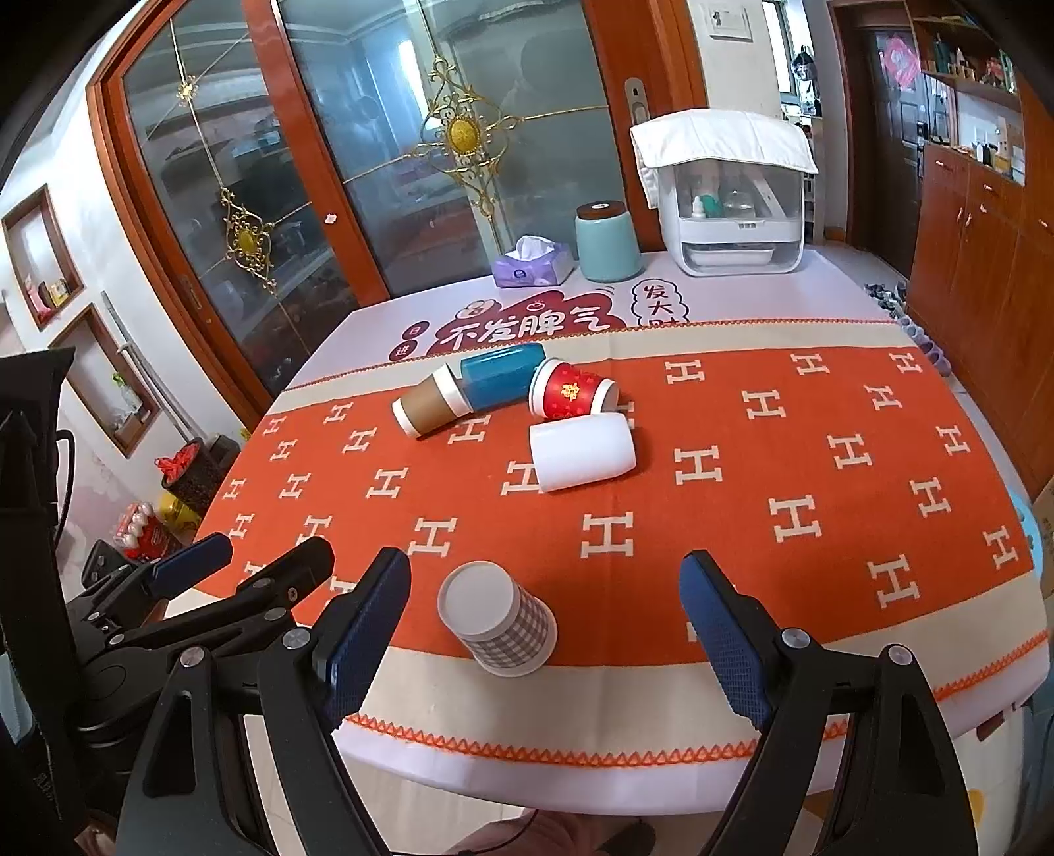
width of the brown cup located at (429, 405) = 6.3 centimetres.
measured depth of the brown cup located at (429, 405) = 48.2 centimetres.
